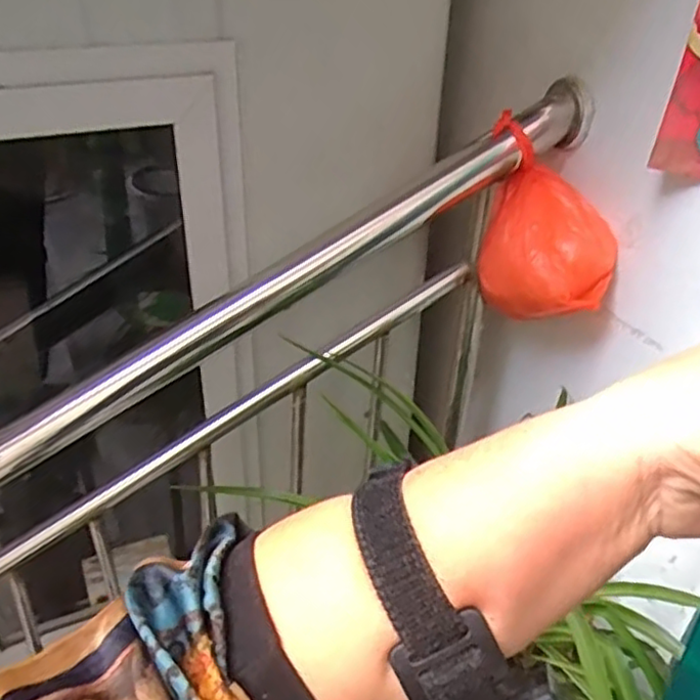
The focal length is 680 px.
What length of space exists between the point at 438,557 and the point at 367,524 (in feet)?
0.091

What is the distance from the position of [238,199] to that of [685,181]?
0.536m

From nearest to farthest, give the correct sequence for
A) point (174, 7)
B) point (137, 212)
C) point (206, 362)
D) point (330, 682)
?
point (330, 682) → point (174, 7) → point (206, 362) → point (137, 212)

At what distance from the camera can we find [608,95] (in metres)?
0.823

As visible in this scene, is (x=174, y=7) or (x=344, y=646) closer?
(x=344, y=646)

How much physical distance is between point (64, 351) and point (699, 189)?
3.788 feet

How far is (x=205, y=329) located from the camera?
2.629ft

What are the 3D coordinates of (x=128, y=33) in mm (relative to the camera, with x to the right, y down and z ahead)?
(-244, -348, 746)

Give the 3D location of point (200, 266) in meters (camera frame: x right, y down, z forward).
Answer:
(-0.206, -0.114, 0.931)

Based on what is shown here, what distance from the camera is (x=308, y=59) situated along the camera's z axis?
2.812 ft

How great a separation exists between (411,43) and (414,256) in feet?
0.962

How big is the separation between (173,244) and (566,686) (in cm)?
77.1

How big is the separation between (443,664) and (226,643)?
0.072 metres

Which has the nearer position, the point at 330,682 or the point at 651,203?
the point at 330,682

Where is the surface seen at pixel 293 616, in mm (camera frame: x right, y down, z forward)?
(-19, 89, 226)

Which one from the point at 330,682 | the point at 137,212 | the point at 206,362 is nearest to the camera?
the point at 330,682

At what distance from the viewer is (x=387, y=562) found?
229mm

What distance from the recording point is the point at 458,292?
944 millimetres

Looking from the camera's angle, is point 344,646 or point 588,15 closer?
point 344,646

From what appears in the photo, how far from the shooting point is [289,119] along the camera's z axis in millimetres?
880

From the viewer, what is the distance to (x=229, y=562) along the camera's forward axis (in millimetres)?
245

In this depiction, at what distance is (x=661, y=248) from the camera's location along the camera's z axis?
0.799 m

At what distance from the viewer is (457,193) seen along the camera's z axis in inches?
33.53
